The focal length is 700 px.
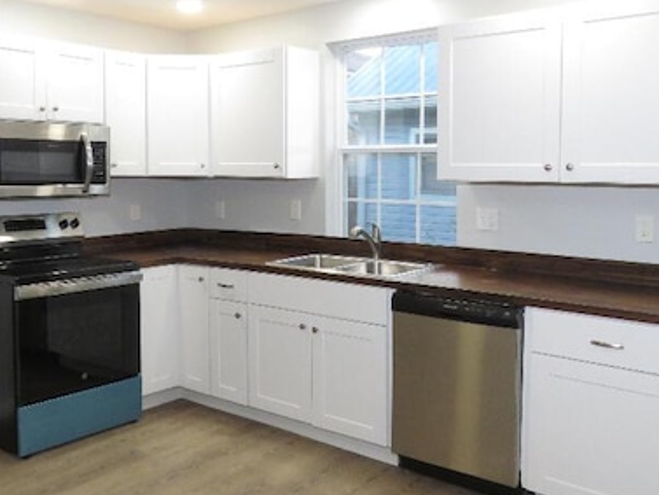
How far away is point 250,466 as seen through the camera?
337cm

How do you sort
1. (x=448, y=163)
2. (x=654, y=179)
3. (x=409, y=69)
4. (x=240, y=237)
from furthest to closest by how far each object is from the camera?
(x=240, y=237), (x=409, y=69), (x=448, y=163), (x=654, y=179)

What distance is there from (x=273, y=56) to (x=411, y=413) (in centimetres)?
215

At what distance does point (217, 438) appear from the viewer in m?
3.70

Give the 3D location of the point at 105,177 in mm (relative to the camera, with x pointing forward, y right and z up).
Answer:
(3910, -1279, 400)

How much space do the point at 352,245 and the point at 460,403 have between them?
4.49ft

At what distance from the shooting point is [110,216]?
4474mm

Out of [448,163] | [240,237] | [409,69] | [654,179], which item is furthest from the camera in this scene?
[240,237]

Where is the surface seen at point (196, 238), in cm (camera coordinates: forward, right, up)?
(502, -96, 7)

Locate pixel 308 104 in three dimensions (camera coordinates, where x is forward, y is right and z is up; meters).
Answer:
(4.16, -0.13, 0.86)

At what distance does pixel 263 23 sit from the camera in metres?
4.49

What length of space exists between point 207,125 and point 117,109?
0.57 metres

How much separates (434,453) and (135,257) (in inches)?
81.8

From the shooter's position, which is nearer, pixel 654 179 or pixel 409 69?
pixel 654 179

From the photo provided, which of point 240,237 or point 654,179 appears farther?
point 240,237

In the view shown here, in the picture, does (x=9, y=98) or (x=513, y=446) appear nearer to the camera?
(x=513, y=446)

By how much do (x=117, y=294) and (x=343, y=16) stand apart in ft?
6.79

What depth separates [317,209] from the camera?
4.35m

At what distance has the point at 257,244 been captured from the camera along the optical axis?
4651mm

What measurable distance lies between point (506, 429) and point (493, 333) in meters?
0.39

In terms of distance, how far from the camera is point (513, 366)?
9.44 ft

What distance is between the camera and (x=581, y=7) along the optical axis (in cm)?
290

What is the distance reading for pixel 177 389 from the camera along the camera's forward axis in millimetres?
4307
